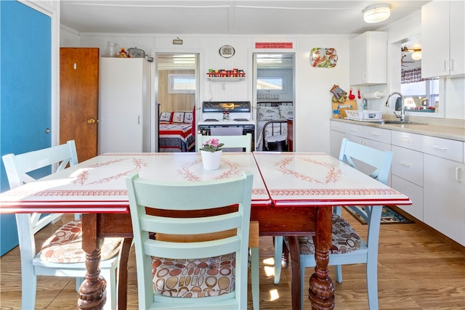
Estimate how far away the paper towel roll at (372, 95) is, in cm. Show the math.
Edge pixels: (362, 95), (385, 95)
Real size ≈ 31.6 cm
Size in pixels = 385 - 362 = 23 px
Focal length ≈ 310 px
Distance from the camera = focal length × real size / size in pixels = 310 × 31.6 / 23 = 425.9 cm
